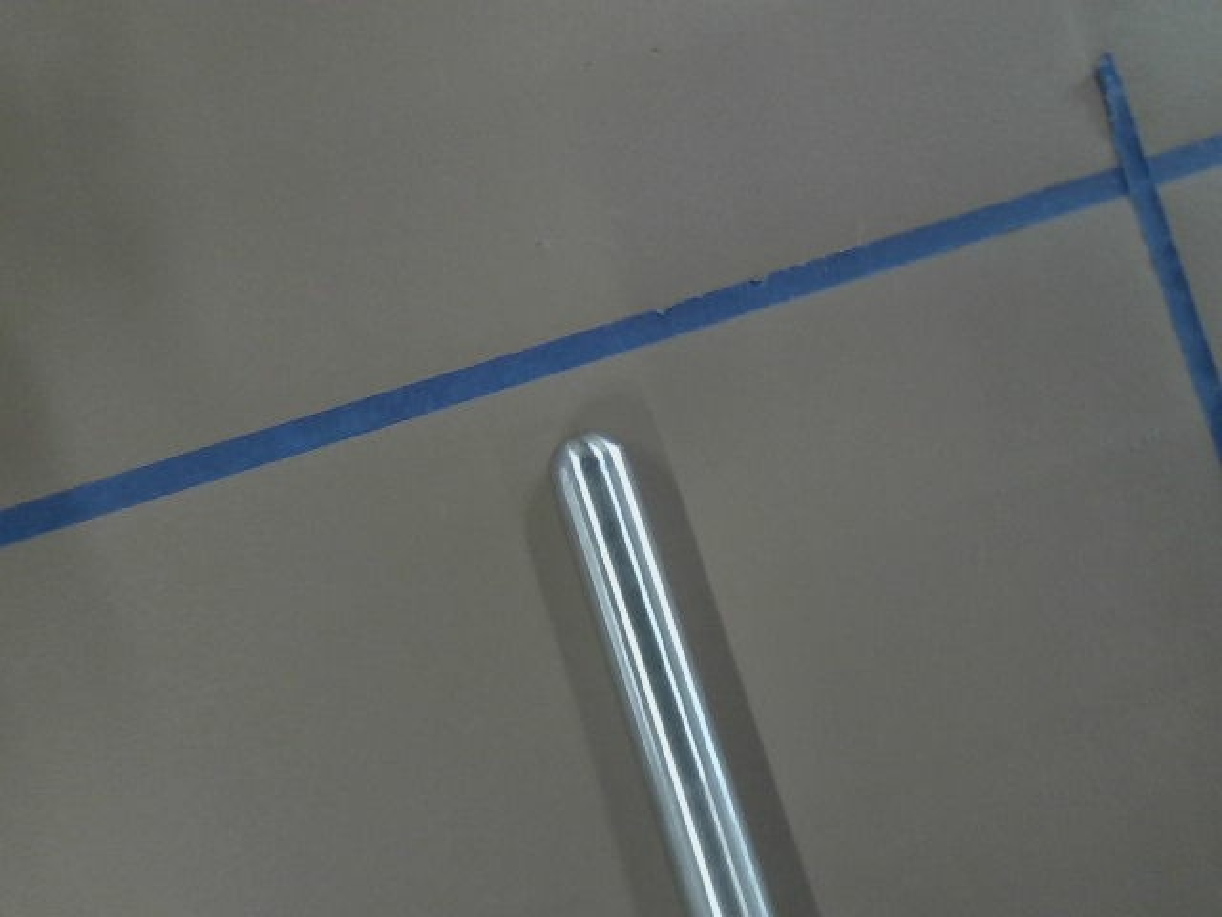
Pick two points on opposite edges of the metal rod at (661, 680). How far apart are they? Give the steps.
True size ≈ 2.1 cm
Opposite edges: (622, 693), (693, 670)
Size in pixels = √((693 − 622)² + (693 − 670)²) = 75 px
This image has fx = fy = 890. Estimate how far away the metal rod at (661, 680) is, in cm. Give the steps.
Depth = focal length × true size / size in pixels = 890 × 2.1 / 75 = 24.9 cm
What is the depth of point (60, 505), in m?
0.248
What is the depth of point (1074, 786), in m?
0.277
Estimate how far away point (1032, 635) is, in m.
0.278
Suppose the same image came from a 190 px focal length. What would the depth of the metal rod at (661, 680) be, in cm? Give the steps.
Depth = focal length × true size / size in pixels = 190 × 2.1 / 75 = 5.3 cm
